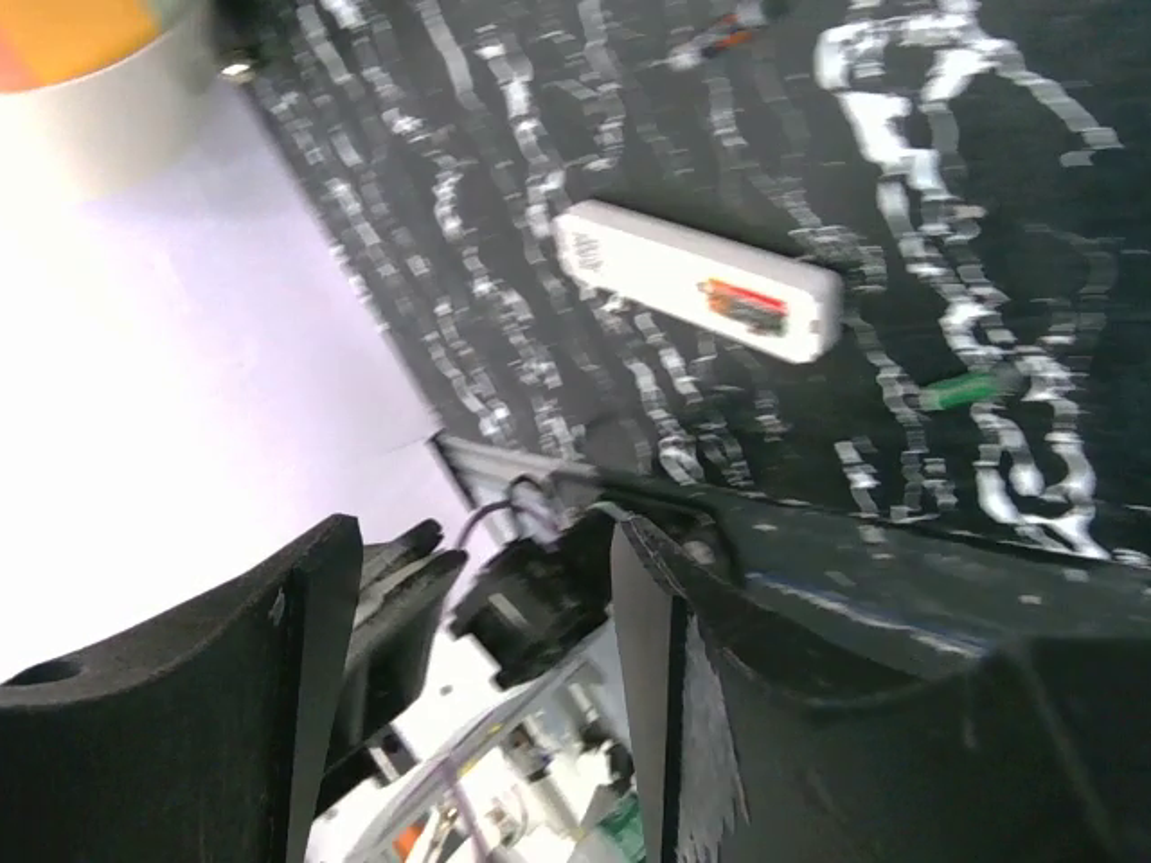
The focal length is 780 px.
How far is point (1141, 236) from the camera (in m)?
0.221
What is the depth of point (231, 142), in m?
0.700
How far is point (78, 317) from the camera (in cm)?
65.5
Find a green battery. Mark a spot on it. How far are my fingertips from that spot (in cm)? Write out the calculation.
Where the fingertips would meet: at (481, 532), depth ≈ 14.9 cm
Green battery: at (973, 387), depth ≈ 29.3 cm
Ahead = object depth - fingertip depth = 29.3 - 14.9 = 14.4 cm
Right of the fingertips ≈ 17.8 cm
Down from the fingertips ≈ -3.7 cm
Total distance = √(ahead² + right² + down²) = √(14.4² + 17.8² + (-3.7)²) = 23.2 cm
